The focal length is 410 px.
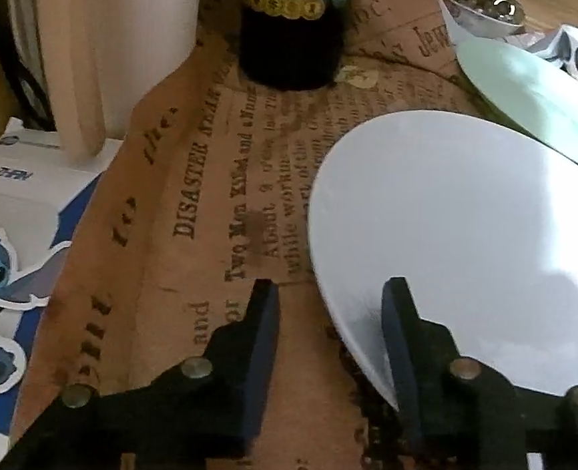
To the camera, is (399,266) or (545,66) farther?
(545,66)

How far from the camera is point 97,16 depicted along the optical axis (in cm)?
13.1

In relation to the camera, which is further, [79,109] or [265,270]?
[265,270]

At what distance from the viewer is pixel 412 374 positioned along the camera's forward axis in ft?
0.26

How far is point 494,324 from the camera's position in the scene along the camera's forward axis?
145 mm

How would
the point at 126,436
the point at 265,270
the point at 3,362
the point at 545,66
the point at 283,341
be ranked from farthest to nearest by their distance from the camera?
the point at 545,66 → the point at 265,270 → the point at 283,341 → the point at 3,362 → the point at 126,436

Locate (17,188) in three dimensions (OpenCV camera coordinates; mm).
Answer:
(-106, -14, 133)

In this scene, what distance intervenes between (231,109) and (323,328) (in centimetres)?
15.0

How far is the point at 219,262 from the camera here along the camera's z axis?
0.526 feet

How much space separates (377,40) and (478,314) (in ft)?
0.68

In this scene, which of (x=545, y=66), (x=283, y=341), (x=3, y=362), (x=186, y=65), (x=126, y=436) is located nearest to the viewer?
(x=126, y=436)

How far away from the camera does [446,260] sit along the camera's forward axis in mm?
161

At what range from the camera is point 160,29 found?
153 mm

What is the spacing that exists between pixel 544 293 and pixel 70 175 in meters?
0.20

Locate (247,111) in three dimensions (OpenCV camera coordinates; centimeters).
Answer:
(-2.6, -7.4, 23.8)

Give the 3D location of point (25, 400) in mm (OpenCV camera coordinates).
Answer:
(-72, 47, 88)

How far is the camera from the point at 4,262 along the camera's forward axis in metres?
0.11

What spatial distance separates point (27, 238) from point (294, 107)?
174 millimetres

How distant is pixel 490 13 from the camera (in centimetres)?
31.8

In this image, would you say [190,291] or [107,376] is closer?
[107,376]

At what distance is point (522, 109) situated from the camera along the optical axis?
0.27 metres

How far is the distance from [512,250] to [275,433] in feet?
0.43

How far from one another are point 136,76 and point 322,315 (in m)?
0.13
